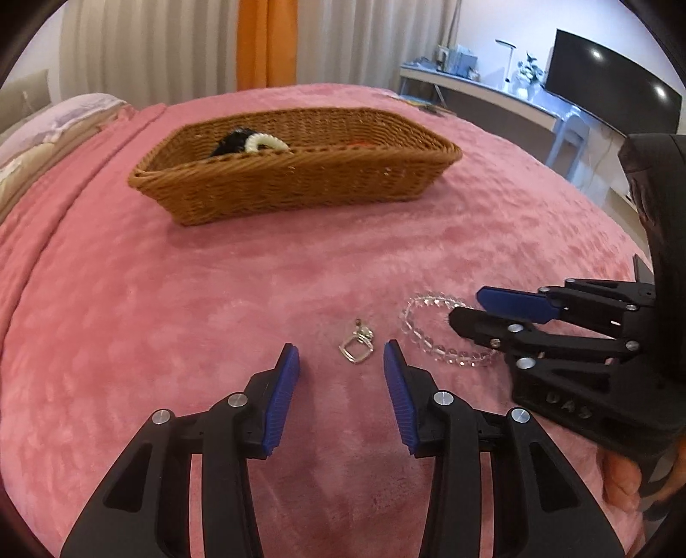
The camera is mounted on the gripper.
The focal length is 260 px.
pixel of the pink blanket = (214, 300)
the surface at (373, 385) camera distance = 11.9 cm
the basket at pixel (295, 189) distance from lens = 19.7 cm
